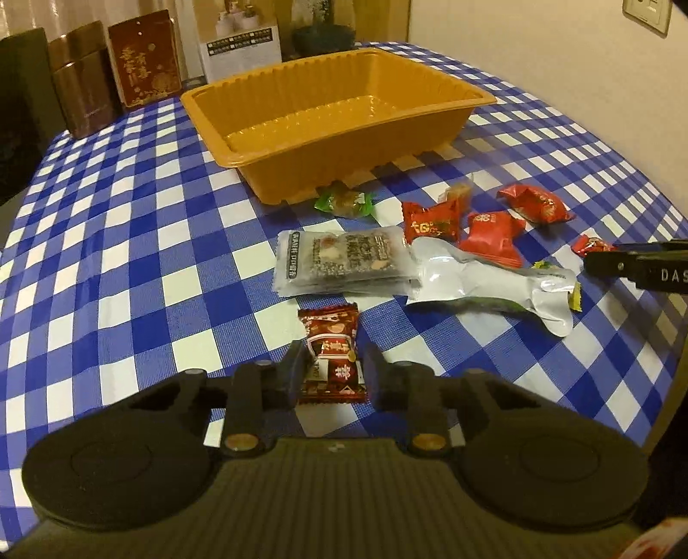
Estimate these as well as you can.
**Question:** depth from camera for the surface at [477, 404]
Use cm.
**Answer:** 7.3 cm.

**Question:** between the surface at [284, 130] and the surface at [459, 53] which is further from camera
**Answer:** The surface at [459, 53].

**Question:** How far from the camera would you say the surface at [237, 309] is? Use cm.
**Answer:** 19.1 cm.

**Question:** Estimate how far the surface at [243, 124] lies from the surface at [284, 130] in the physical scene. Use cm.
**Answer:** 5.3 cm.

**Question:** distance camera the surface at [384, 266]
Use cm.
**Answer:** 18.8 cm.

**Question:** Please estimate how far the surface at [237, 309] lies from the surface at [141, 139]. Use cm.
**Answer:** 32.9 cm.

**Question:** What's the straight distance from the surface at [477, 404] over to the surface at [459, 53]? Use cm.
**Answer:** 76.7 cm.

